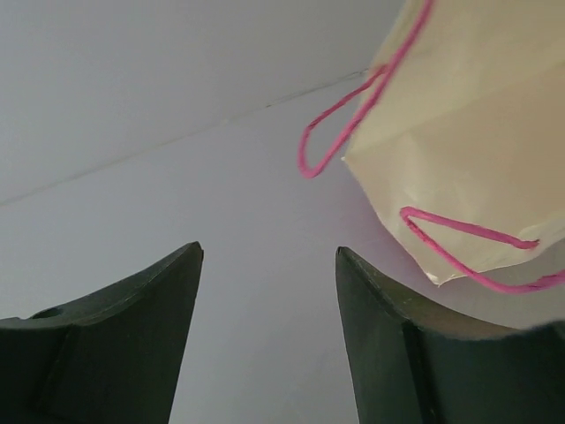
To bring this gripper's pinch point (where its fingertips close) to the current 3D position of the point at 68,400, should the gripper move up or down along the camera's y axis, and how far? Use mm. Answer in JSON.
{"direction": "down", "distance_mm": 17}

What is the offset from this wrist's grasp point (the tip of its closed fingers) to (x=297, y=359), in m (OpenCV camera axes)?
(0.016, 0.069, 0.057)

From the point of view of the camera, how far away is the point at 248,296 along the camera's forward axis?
23.9cm

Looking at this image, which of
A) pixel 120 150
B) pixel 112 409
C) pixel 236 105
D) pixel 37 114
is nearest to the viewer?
pixel 112 409

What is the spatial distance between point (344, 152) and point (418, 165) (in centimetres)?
9.9

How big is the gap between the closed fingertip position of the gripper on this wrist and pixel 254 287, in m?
0.10

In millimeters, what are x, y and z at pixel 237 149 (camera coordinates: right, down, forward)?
(-47, -68, 364)

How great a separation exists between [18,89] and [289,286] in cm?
28.2

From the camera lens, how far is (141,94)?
34.3 cm

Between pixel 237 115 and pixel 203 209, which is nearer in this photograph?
pixel 203 209

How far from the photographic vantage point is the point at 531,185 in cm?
27.0

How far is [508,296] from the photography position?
222mm

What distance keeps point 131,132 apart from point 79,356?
0.34 metres

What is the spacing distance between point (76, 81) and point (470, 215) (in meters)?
0.35

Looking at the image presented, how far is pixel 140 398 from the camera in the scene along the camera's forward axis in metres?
0.09

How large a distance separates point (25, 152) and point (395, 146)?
33.1 centimetres

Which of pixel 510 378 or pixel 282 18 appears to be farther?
pixel 282 18

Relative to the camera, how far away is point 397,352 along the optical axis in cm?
7.2

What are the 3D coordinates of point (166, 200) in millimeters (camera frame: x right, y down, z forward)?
(-106, -13, 317)

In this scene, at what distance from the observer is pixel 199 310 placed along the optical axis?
0.23 meters

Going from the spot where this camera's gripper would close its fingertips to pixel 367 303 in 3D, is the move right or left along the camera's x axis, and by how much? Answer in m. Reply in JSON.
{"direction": "right", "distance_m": 0.030}

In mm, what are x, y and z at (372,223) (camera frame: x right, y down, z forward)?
(73, 7, 277)

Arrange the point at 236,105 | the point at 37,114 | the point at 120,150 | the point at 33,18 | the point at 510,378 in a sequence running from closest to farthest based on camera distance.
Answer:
the point at 510,378, the point at 33,18, the point at 37,114, the point at 120,150, the point at 236,105

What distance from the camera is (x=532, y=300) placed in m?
0.22

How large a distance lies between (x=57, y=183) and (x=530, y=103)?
0.45m

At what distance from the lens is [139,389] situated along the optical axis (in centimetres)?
8.8
